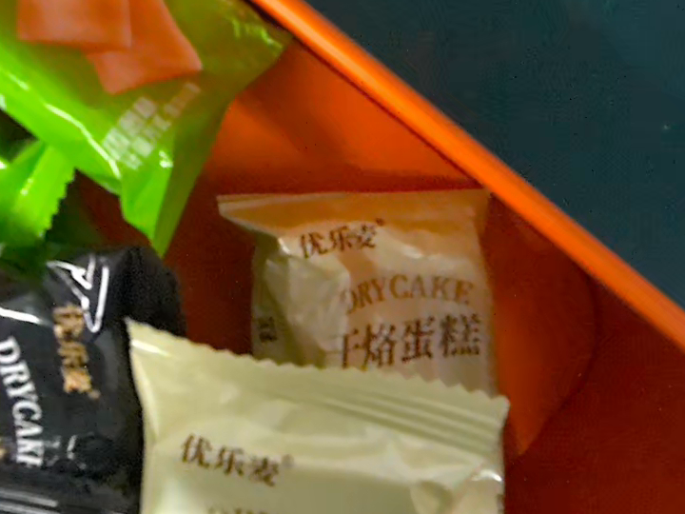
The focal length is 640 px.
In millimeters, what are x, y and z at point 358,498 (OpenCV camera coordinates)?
(1, 35, 102)

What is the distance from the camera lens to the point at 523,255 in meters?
0.151

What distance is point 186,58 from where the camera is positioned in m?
0.105

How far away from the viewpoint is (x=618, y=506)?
0.422 feet

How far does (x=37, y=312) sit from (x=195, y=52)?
0.159ft

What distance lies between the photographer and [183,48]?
0.105m

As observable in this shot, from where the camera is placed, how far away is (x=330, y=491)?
0.102 m

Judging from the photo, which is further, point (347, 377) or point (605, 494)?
point (605, 494)

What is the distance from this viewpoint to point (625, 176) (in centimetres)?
15.2

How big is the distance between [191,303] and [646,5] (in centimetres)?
11.0

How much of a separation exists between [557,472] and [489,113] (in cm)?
7.2

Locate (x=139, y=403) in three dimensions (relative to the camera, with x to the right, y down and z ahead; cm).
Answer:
(-3.3, 2.2, 9.7)

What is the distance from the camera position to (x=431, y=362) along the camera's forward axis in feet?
0.418

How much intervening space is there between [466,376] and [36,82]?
0.302 ft

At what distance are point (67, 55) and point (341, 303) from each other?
0.062 metres

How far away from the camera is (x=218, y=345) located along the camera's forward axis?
144 mm

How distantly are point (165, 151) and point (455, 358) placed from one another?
67 millimetres

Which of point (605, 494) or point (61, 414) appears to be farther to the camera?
point (605, 494)

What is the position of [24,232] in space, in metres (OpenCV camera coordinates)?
(-0.053, -0.004, 0.099)

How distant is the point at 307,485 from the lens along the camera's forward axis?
10.1 cm
